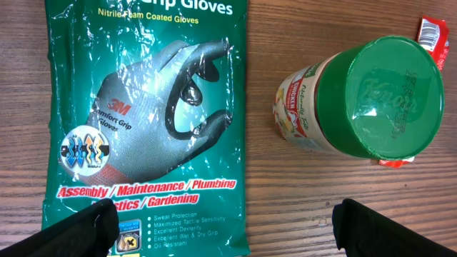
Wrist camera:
Prompt: Reading across the image the way English is read, which one comes later, the packet at column 148, row 54 or the green-lidded jar?
Response: the green-lidded jar

Prompt: Sorting the packet at column 148, row 54 and the green-lidded jar by pixel x in ascending order, which comes first, the green-lidded jar or the packet at column 148, row 54?
Response: the packet

